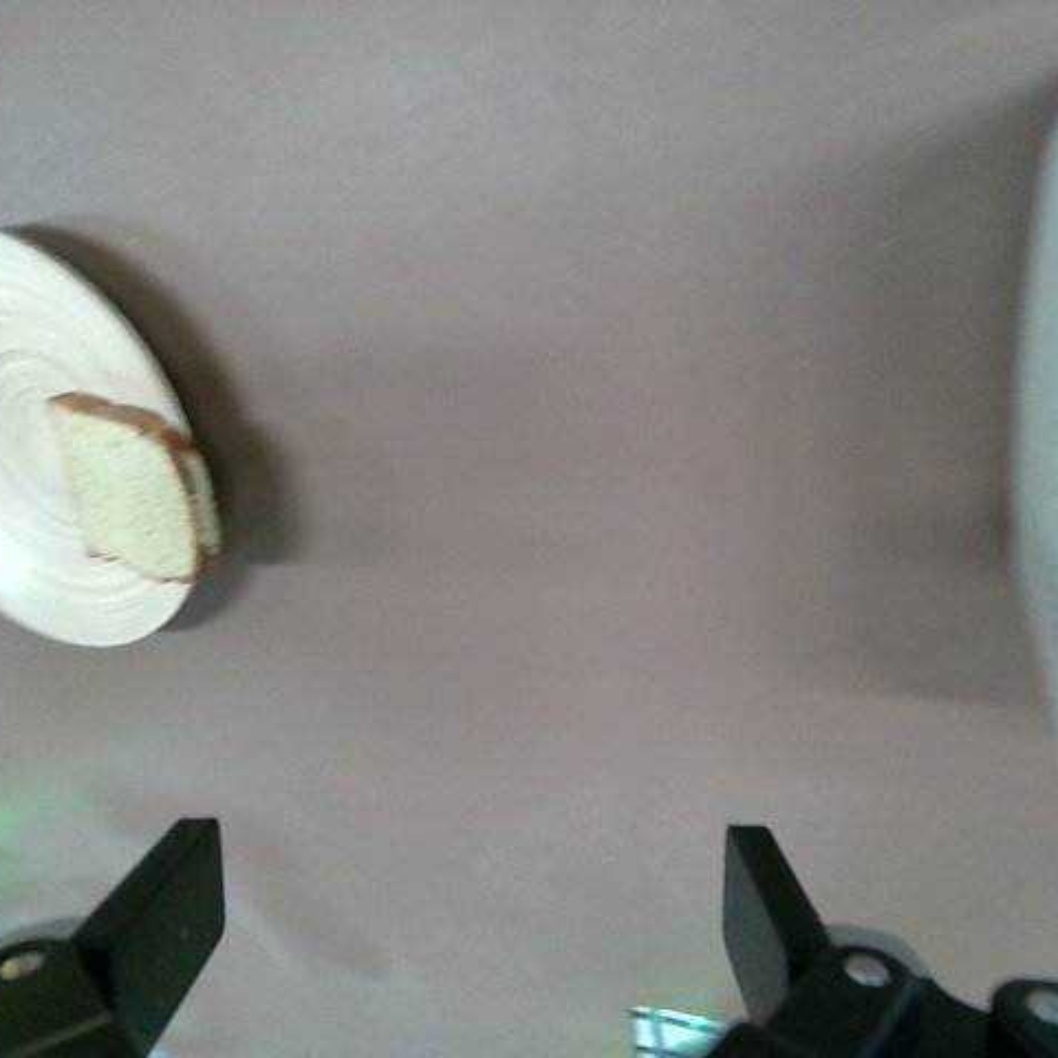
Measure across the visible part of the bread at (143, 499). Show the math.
Actual size ≈ 11.4 cm
Edge pixels: (117, 403), (166, 580)
Size in pixels = √((166 − 117)² + (580 − 403)²) = 184 px
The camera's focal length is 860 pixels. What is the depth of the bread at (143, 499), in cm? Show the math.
Distance from the camera = focal length × actual size ÷ size in pixels = 860 × 11.4 ÷ 184 = 53.3 cm
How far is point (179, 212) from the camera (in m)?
0.50
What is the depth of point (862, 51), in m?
0.35
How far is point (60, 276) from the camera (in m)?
0.49
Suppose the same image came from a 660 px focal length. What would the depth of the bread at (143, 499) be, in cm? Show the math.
Distance from the camera = focal length × actual size ÷ size in pixels = 660 × 11.4 ÷ 184 = 40.9 cm
